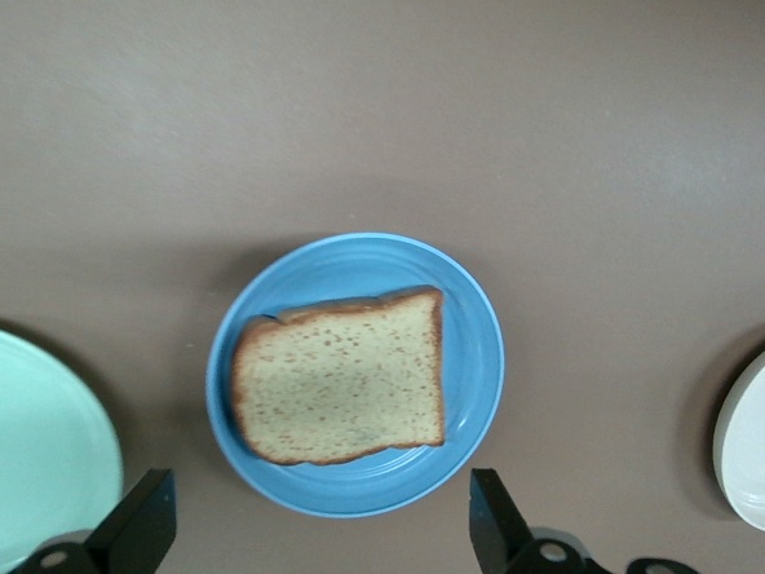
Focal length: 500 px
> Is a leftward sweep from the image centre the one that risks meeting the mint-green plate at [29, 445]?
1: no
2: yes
2
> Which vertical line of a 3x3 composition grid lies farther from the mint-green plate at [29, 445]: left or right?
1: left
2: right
2
